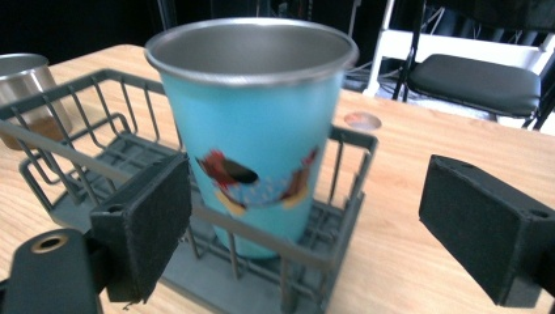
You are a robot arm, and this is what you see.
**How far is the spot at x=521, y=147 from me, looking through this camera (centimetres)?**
about 34.1 cm

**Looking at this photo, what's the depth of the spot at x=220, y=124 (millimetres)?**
about 101 mm

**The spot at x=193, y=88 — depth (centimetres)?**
about 9.4 cm

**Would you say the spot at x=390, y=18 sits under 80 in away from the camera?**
yep

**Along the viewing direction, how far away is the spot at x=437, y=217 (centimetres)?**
about 8.2 cm

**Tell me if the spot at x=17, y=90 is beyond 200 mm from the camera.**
yep

